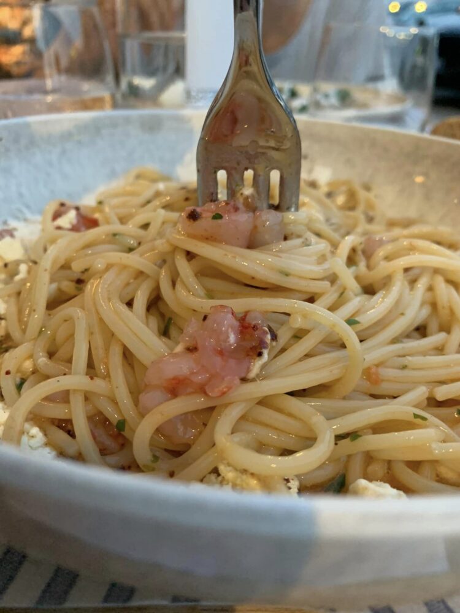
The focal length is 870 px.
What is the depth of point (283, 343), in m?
0.315
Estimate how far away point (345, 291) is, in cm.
33.8
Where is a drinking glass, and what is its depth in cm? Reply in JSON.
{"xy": [376, 75], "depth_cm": 61.9}
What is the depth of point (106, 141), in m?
0.448
